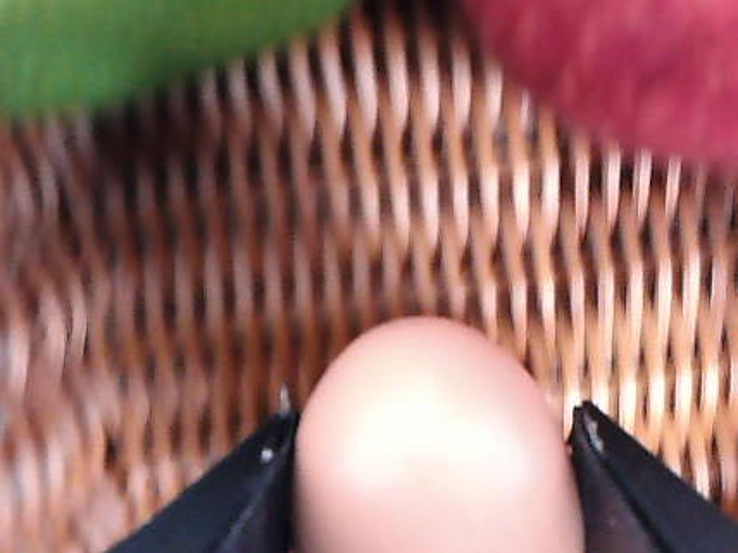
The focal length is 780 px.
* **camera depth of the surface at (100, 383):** 14.4 cm
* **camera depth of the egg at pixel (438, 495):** 9.8 cm
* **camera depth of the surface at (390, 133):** 13.3 cm
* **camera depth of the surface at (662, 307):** 13.8 cm
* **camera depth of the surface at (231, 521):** 9.3 cm
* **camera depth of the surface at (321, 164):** 13.6 cm
